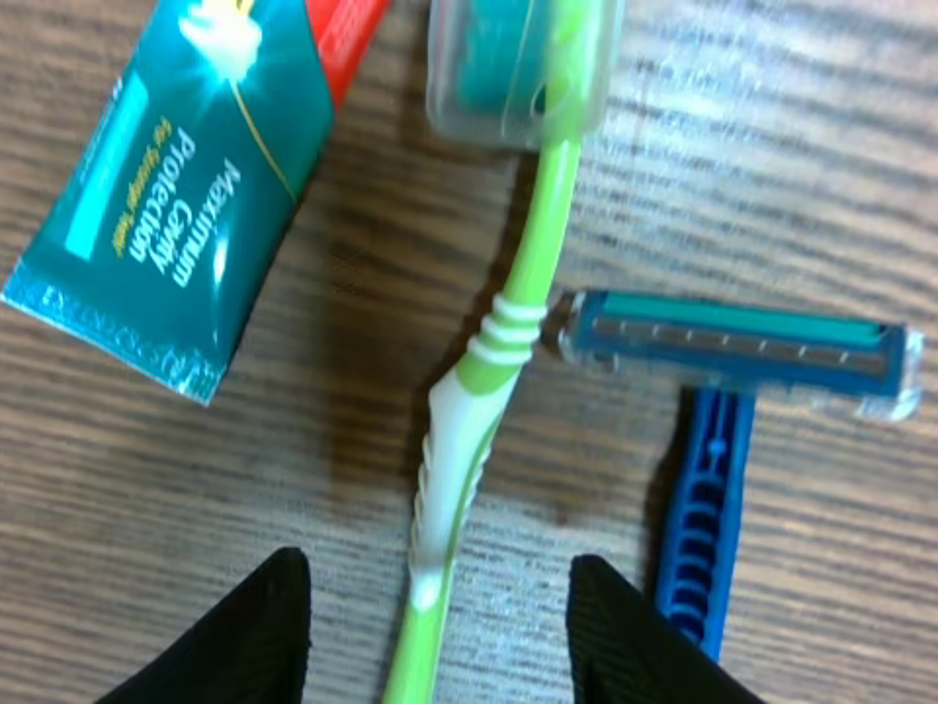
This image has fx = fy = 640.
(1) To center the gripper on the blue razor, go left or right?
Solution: right
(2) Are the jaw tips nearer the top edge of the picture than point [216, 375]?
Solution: no
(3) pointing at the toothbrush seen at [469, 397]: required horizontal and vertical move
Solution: right by 5 millimetres and up by 25 millimetres
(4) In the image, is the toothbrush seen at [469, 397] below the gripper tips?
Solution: no
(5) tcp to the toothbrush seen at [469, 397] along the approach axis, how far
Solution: 10 millimetres
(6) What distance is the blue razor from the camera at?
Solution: 83 millimetres
